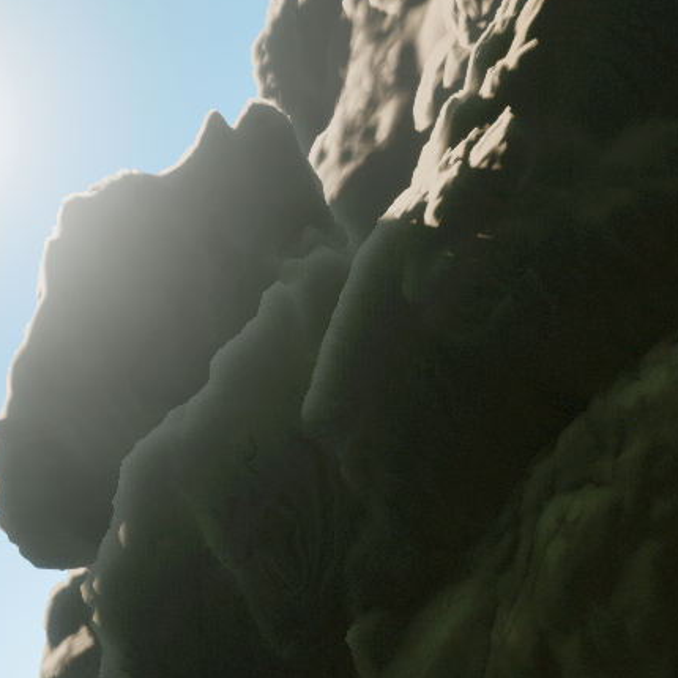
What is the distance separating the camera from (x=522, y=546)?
15615mm

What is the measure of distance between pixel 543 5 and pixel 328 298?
717 inches

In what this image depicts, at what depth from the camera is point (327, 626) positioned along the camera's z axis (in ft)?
72.6

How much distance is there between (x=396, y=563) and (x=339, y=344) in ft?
29.4

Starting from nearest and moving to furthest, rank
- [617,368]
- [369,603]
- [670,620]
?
[670,620], [617,368], [369,603]

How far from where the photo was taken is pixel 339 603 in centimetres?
2280

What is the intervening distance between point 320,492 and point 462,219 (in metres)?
12.8

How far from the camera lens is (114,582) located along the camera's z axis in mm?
20338

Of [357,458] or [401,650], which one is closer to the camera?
[401,650]

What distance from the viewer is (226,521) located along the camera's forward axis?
66.0ft

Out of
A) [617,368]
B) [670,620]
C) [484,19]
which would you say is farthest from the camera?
[484,19]

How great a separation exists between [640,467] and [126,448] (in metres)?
36.9

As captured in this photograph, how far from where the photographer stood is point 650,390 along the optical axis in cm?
1355

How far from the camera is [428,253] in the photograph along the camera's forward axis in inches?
761

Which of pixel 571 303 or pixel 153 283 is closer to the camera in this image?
pixel 571 303

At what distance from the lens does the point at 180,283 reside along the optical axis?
134 ft

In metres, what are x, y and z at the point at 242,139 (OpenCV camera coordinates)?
(-9.55, -18.94, 49.33)

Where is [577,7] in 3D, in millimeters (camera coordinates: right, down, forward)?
(8021, -11278, 19384)

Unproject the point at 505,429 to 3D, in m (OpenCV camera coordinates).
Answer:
(5.78, 3.28, 18.42)

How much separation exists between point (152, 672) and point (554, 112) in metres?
28.0

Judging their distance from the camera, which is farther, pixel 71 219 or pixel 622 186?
pixel 71 219

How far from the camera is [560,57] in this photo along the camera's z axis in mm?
19932

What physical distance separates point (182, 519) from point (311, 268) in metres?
18.0
